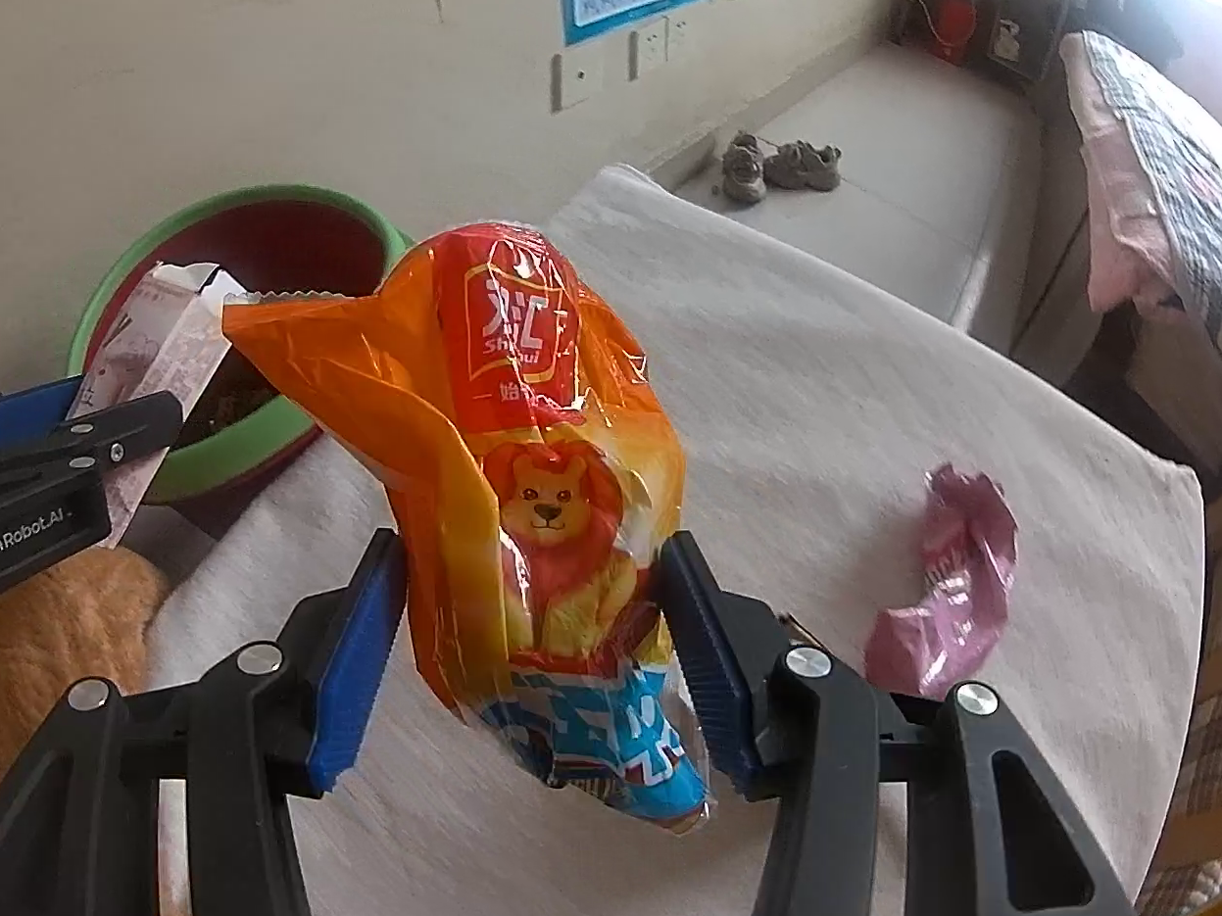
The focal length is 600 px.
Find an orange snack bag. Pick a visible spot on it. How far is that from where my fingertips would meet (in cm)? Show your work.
Where the fingertips would meet: pixel (536, 564), depth ~ 12.9 cm
Orange snack bag: pixel (483, 385), depth ~ 11.1 cm
Forward = object depth - fingertip depth = 11.1 - 12.9 = -1.8 cm
Right of the fingertips ~ -1.0 cm
Down from the fingertips ~ -3.9 cm
Distance = sqrt(forward**2 + right**2 + down**2) = sqrt((-1.8)**2 + (-1.0)**2 + (-3.9)**2) = 4.4 cm
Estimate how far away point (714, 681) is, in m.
0.079
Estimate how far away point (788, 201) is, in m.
1.087
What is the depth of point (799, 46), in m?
1.208
